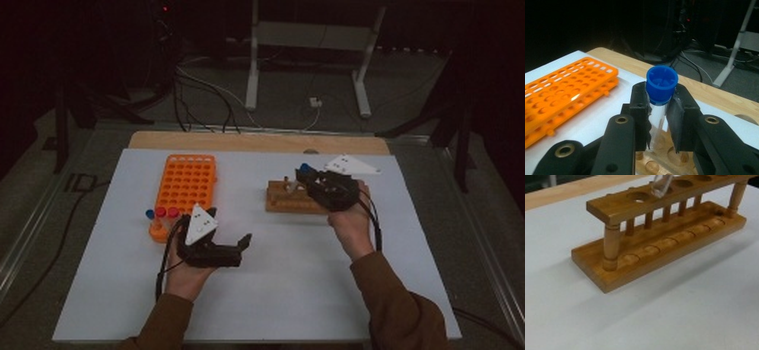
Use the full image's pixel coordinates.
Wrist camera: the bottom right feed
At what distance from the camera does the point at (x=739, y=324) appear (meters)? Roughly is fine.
0.26 meters.
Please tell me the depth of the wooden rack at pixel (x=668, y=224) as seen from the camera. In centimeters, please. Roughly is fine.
36 centimeters.
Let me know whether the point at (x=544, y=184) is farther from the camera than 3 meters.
Nope.
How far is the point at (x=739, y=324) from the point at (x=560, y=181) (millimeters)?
2005 millimeters.
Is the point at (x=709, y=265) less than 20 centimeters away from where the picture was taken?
Nope.
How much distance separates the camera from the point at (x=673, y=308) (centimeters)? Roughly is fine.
26 centimeters.
